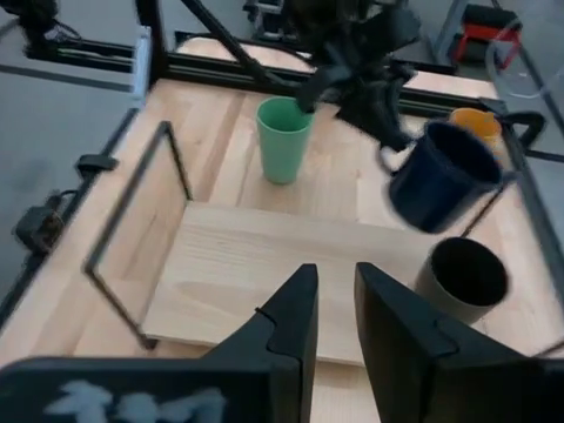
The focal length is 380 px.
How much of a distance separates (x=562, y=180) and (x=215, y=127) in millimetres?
2011

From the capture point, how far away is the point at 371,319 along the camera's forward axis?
8.6 centimetres

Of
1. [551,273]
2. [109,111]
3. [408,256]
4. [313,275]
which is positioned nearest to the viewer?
[313,275]

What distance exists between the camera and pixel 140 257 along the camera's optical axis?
1.737 feet

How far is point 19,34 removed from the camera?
247.0cm

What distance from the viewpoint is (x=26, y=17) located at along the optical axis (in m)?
0.739

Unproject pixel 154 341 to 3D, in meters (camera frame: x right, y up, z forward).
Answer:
(-0.149, -0.152, 0.449)

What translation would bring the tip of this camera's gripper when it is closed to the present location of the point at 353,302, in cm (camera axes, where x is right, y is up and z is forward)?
(7.2, -9.2, 35.0)

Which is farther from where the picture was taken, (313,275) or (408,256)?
(408,256)

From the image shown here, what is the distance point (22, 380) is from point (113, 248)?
0.335 metres

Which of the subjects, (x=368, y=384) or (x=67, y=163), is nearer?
(x=368, y=384)

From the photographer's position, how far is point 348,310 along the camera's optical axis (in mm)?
450

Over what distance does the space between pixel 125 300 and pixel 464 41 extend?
106.12 inches

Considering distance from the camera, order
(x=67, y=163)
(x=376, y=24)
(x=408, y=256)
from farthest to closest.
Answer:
(x=67, y=163) → (x=408, y=256) → (x=376, y=24)

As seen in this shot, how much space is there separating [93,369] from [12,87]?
2.640 m

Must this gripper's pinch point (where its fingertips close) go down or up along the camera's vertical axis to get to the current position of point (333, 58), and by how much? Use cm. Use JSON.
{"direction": "up", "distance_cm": 18.1}

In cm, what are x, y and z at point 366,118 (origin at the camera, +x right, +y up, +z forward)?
(9.0, 10.0, 40.4)

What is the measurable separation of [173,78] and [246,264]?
1.664 feet

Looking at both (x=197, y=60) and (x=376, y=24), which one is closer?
(x=376, y=24)

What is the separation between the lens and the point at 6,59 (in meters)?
2.290

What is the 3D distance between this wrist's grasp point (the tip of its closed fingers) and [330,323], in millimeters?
351

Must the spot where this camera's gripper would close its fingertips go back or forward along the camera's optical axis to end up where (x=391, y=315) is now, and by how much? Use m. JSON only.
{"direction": "back", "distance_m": 0.036}

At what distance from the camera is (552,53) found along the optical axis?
9.311ft

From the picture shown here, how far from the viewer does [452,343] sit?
2.37 inches

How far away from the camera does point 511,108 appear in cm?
232.0

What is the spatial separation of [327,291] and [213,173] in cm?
29.4

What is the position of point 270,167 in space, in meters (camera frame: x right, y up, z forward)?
(-0.017, 0.070, 0.606)
